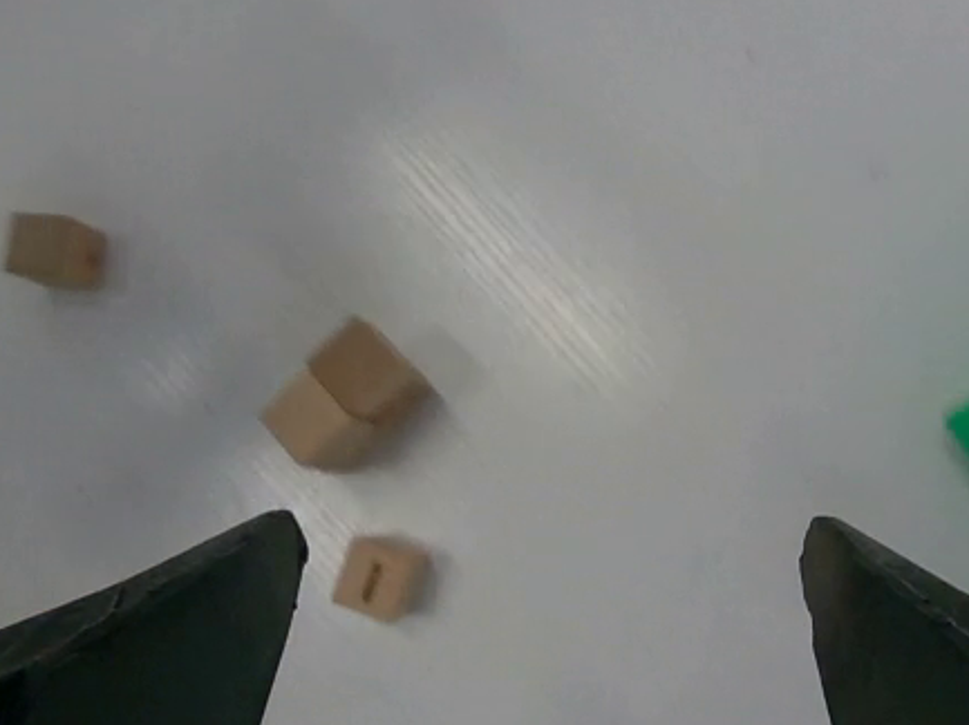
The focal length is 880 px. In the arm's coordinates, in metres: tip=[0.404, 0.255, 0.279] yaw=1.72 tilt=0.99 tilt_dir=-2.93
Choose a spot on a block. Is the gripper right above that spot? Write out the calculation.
Block: pixel (57, 251)
Going straight down, the gripper lands at: (624, 530)
Gap right in the picture ≈ -0.270 m
Gap up in the picture ≈ 0.131 m
Picture right, in the arm's axes = (cos(yaw), sin(yaw)) = (cos(1.72), sin(1.72)) = (-0.149, 0.989)
Picture up, in the arm's axes = (-sin(yaw), cos(yaw)) = (-0.989, -0.149)
Move = gap right * picture right + gap up * picture up = -0.270 * (-0.149, 0.989) + 0.131 * (-0.989, -0.149) = (-0.089, -0.287) m
New position = tip + move = (0.404, 0.255) + (-0.089, -0.287) = (0.315, -0.032) m
Distance to move = sqrt((-0.089)^2 + (-0.287)^2) = 0.300 m
Lined up (within 0.02 m)? 0.300 >= 0.02, so no
